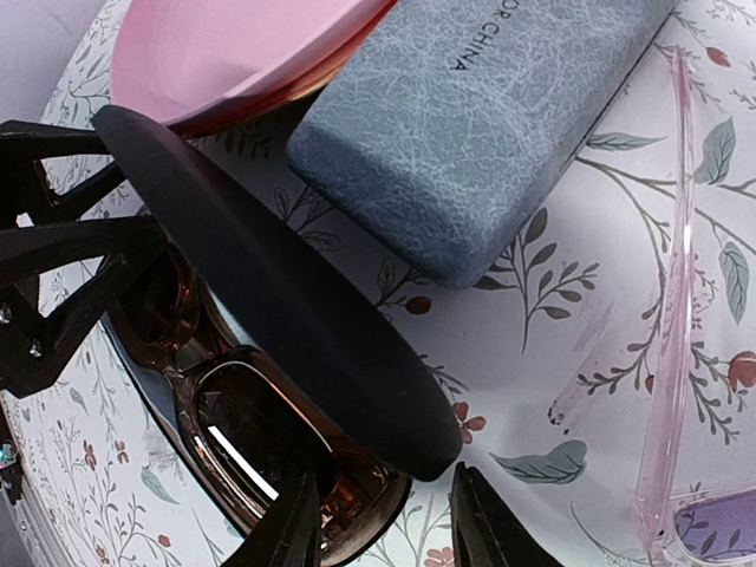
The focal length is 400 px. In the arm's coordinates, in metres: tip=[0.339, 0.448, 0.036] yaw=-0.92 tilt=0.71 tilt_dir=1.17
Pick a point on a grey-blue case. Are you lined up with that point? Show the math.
Grey-blue case: at (457, 115)
Where the gripper would land if lowered straight down: (385, 487)
Offset right in the picture ≈ 0.025 m
Offset up in the picture ≈ 0.090 m
Picture right, in the arm's axes = (cos(yaw), sin(yaw)) = (cos(-0.92), sin(-0.92)) = (0.606, -0.796)
Picture up, in the arm's axes = (-sin(yaw), cos(yaw)) = (0.796, 0.606)
Move = offset right × picture right + offset up × picture up = 0.025 × (0.606, -0.796) + 0.090 × (0.796, 0.606) = (0.087, 0.035) m
Target = tip + move = (0.339, 0.448) + (0.087, 0.035) = (0.426, 0.483) m
Length of the move = √(0.087² + 0.035²) = 0.094 m
Lined up (within 0.02 m)? 0.094 ≥ 0.02, so no
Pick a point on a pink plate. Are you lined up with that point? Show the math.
Pink plate: at (193, 59)
Where the gripper would land if lowered straight down: (385, 487)
Offset right in the picture ≈ -0.102 m
Offset up in the picture ≈ 0.176 m
Picture right, in the arm's axes = (cos(yaw), sin(yaw)) = (cos(-0.92), sin(-0.92)) = (0.606, -0.796)
Picture up, in the arm's axes = (-sin(yaw), cos(yaw)) = (0.796, 0.606)
Move = offset right × picture right + offset up × picture up = -0.102 × (0.606, -0.796) + 0.176 × (0.796, 0.606) = (0.078, 0.188) m
Target = tip + move = (0.339, 0.448) + (0.078, 0.188) = (0.417, 0.636) m
Length of the move = √(0.078² + 0.188²) = 0.204 m
Lined up (within 0.02 m)? 0.204 ≥ 0.02, so no
